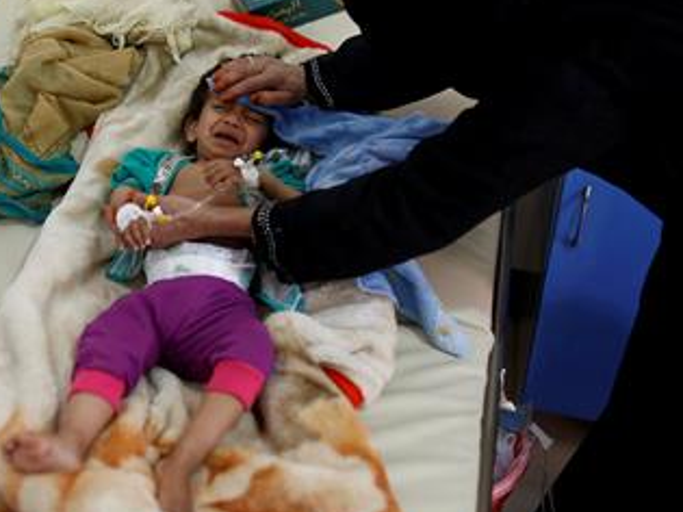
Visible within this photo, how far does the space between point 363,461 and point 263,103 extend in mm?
829

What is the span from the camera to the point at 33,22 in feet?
6.72

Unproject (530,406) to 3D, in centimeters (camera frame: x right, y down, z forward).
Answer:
(43, 34, 227)

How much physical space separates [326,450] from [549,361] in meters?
1.14

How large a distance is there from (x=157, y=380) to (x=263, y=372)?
0.53ft

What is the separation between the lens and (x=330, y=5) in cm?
218

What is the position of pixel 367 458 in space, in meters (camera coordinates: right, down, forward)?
(0.03, 0.26, 1.26)

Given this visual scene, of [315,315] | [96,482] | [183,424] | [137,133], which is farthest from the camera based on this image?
[137,133]

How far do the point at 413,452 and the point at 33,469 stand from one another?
0.53 m

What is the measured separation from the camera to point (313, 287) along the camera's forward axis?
1.60 metres

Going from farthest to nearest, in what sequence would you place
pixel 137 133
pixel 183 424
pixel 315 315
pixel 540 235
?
pixel 540 235
pixel 137 133
pixel 315 315
pixel 183 424

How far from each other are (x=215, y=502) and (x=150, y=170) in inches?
27.9

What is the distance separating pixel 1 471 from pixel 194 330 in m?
0.37

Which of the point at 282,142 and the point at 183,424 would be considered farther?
the point at 282,142

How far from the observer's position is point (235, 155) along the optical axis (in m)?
1.83

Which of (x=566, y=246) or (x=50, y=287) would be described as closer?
(x=50, y=287)

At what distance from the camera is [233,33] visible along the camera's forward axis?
2030 millimetres

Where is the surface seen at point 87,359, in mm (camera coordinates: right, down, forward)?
(-355, 144, 1334)

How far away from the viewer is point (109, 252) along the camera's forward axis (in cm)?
166

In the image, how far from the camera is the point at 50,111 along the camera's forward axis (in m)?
1.82

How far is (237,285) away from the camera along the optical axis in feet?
5.10

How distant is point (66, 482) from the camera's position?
1.13m
